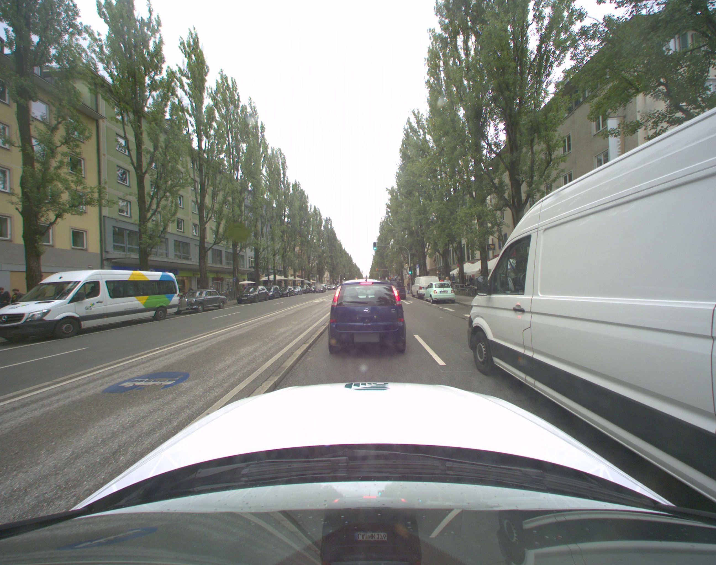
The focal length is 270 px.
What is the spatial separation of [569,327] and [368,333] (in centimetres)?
347

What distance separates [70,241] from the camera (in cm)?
2021

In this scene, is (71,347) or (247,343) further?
(71,347)

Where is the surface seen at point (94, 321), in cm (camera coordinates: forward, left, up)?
(1064, 1068, -160)

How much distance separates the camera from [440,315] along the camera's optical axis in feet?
38.9

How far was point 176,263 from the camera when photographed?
28.8 m

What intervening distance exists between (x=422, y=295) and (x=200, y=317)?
1598 cm

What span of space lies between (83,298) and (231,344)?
8431 mm

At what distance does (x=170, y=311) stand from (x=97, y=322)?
399 cm

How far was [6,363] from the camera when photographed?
614 cm

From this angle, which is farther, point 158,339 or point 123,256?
point 123,256

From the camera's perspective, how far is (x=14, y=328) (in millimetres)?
8898

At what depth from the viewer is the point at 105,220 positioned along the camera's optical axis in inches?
898

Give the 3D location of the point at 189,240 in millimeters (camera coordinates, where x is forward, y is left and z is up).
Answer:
(33564, 21717, 4938)

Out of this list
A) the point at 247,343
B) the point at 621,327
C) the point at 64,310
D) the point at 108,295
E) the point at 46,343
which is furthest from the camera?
the point at 108,295

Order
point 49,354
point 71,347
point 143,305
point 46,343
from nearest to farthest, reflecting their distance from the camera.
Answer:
point 49,354
point 71,347
point 46,343
point 143,305

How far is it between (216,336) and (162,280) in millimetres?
9720

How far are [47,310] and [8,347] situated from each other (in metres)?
1.34

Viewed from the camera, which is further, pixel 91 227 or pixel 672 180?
pixel 91 227

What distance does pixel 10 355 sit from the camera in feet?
23.0

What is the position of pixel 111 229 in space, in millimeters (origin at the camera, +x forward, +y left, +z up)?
(23367, 21913, 4413)

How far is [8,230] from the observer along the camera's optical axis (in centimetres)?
1702

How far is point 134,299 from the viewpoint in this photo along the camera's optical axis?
12519mm
